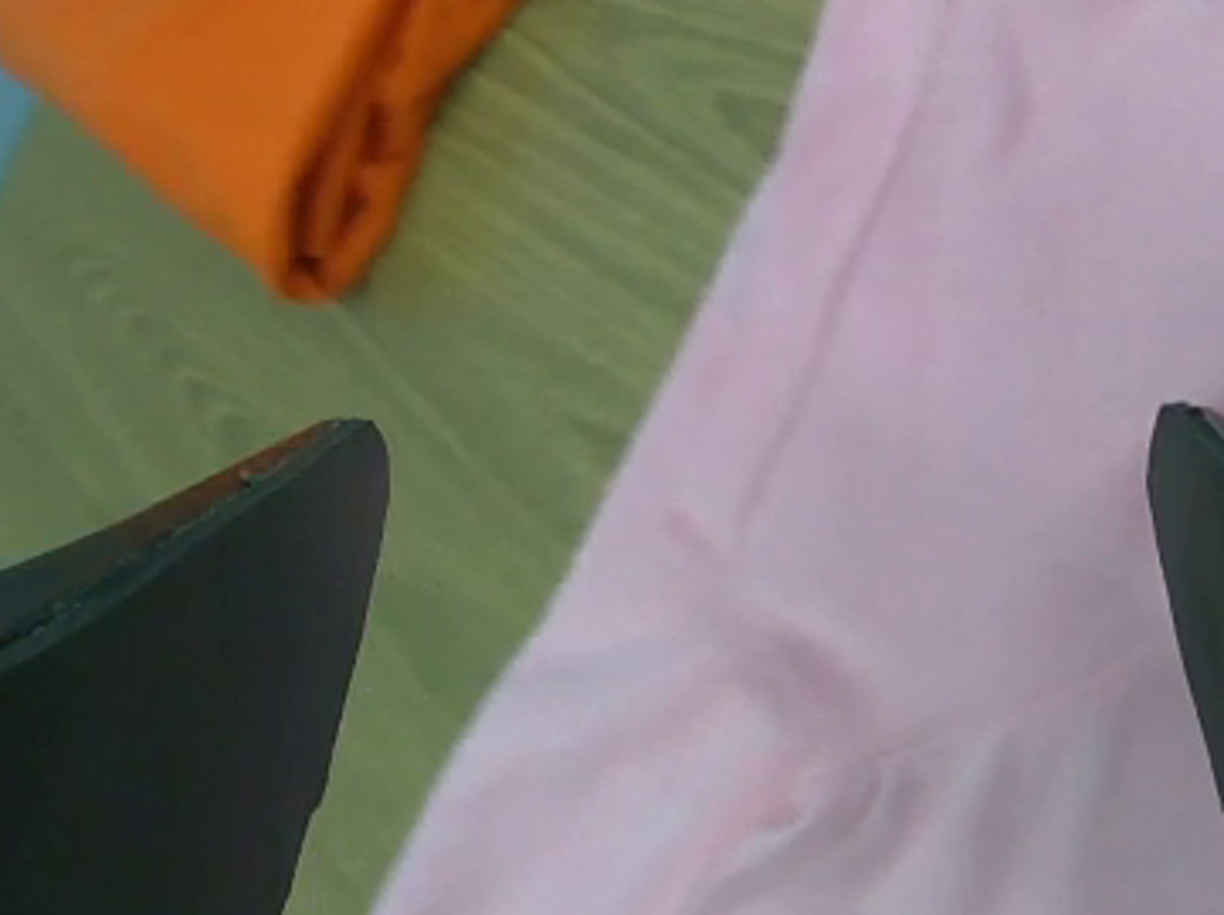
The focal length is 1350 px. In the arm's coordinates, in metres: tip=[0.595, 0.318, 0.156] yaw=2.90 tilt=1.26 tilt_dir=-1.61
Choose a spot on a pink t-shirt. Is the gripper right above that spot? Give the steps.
Pink t-shirt: at (1178, 113)
Where the gripper would land: (1143, 545)
Offset right in the picture: about 0.017 m
Offset up in the picture: about 0.082 m
Picture right, in the arm's axes = (cos(yaw), sin(yaw)) = (cos(2.90), sin(2.90)) = (-0.971, 0.239)
Picture up, in the arm's axes = (-sin(yaw), cos(yaw)) = (-0.239, -0.971)
Move = offset right * picture right + offset up * picture up = 0.017 * (-0.971, 0.239) + 0.082 * (-0.239, -0.971) = (-0.036, -0.076) m
Target = tip + move = (0.595, 0.318) + (-0.036, -0.076) = (0.559, 0.242) m
Length of the move = sqrt((-0.036)^2 + (-0.076)^2) = 0.084 m
Lined up (within 0.02 m)? 0.084 >= 0.02, so no
